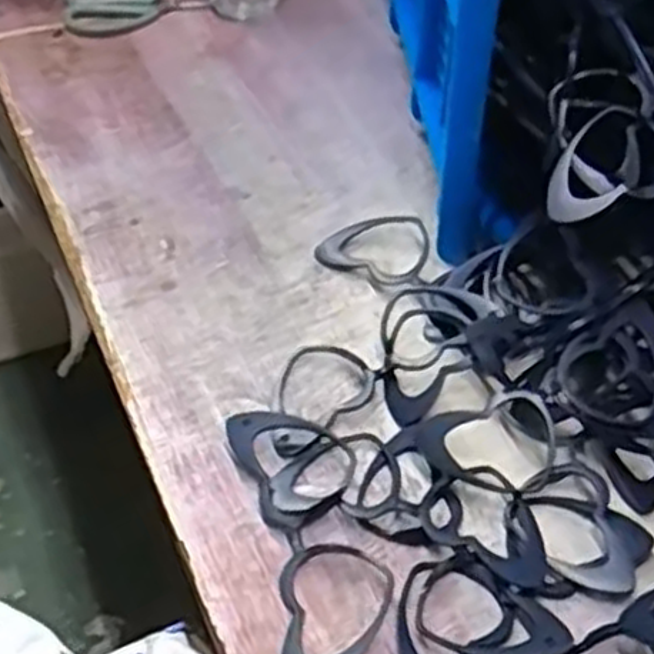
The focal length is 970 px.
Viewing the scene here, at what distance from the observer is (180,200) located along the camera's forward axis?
0.682 meters

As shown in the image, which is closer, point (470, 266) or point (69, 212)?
point (470, 266)

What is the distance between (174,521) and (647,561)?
25.1cm

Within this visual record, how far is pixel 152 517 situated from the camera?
1320 mm

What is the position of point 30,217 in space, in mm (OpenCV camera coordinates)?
(-287, -106, 944)

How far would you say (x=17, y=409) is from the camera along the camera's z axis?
1477mm

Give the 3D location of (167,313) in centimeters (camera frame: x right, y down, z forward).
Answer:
(-10.0, -0.9, 61.0)

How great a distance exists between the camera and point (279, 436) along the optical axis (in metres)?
0.540

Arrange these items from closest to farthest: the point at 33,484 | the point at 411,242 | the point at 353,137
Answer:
the point at 411,242 → the point at 353,137 → the point at 33,484

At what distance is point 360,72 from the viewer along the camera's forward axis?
0.787 m

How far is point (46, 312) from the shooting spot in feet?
4.742

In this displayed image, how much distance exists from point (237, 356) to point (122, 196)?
0.548 feet

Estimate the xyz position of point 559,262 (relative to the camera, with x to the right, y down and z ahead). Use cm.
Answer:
(14.5, -4.1, 59.7)

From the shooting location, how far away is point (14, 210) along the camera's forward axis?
0.936 m

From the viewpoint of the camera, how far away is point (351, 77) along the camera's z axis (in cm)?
77.9

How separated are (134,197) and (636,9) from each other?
0.353 meters

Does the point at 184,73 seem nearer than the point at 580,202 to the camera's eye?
No

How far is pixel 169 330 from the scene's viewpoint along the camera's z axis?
0.600 meters

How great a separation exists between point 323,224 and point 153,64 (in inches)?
8.97

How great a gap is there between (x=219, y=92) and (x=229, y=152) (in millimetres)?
69

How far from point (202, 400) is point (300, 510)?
0.096m

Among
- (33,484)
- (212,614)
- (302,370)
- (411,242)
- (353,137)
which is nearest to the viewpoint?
(212,614)

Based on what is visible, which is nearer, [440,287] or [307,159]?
[440,287]
